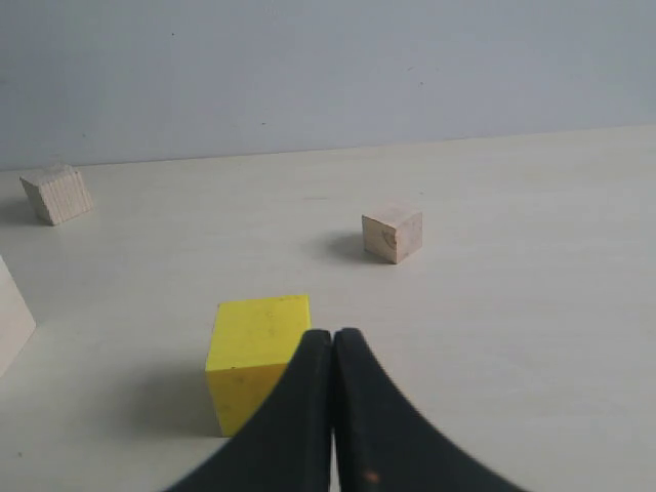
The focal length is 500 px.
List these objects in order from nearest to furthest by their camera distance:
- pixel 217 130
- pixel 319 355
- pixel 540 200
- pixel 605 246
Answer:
pixel 319 355 → pixel 605 246 → pixel 540 200 → pixel 217 130

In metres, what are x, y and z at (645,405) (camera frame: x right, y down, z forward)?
(0.196, 0.110, 0.313)

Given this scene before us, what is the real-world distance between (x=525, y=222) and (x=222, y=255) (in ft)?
0.974

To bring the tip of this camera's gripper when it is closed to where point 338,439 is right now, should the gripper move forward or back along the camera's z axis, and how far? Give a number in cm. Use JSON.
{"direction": "back", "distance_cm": 2.1}

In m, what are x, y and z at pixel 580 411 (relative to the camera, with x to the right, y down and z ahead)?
(0.157, 0.113, 0.314)

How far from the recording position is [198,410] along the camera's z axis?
340mm

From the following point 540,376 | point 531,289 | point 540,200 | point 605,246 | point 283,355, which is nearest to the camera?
point 283,355

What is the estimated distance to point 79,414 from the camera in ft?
1.137

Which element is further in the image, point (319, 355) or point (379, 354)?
point (379, 354)

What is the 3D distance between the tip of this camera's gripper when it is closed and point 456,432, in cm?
22.4

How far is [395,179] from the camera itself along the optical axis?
597 mm

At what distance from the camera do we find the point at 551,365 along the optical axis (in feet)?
1.136

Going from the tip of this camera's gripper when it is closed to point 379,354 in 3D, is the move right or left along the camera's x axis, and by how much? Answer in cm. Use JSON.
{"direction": "right", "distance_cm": 3.8}

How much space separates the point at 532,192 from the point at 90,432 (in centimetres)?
46.2

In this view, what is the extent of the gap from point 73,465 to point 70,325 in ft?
0.471

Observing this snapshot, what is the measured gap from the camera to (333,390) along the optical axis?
0.099 meters

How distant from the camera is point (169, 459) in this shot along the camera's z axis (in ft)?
1.019

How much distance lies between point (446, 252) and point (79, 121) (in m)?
0.525

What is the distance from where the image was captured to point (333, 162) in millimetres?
653

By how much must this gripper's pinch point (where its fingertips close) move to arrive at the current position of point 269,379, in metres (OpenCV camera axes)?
(-0.034, 0.055, 0.174)

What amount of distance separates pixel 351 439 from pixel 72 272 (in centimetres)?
48.7

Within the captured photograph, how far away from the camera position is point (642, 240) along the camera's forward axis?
455 millimetres

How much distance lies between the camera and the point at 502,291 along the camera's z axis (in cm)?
41.3

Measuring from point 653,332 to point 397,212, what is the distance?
0.212 metres

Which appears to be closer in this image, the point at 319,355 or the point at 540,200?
the point at 319,355

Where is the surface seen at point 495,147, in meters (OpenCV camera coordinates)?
(0.217, -0.102, 0.648)
